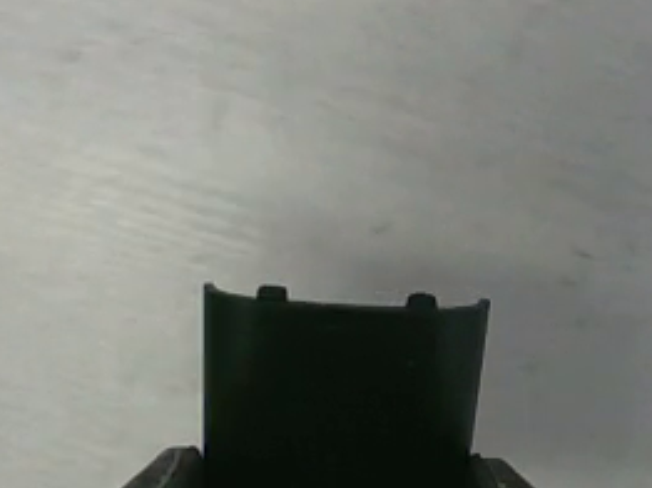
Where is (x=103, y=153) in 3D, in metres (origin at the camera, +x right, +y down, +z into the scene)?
(-0.042, -0.017, 0.188)

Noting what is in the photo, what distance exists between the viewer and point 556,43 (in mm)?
176

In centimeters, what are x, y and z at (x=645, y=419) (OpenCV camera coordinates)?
(6.4, 3.5, 19.3)

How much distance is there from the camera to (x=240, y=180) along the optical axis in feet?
0.616

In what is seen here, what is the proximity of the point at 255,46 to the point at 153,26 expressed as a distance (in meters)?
0.019

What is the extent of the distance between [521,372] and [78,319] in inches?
3.51

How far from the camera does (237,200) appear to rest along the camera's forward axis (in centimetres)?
18.9

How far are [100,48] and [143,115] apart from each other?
14mm

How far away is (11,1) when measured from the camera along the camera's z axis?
0.599 ft

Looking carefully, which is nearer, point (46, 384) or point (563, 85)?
point (563, 85)

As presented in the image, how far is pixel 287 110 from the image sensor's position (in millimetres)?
183

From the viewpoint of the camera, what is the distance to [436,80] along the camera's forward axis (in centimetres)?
18.0

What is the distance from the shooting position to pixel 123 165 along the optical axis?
18.9 cm

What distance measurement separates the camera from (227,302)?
0.136 meters

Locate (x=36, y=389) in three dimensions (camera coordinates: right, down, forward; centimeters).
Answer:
(-6.0, 3.0, 20.3)

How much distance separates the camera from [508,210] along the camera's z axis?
185 millimetres

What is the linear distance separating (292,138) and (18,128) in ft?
0.170

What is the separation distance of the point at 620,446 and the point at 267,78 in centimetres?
10.1

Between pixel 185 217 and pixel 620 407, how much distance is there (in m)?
0.094
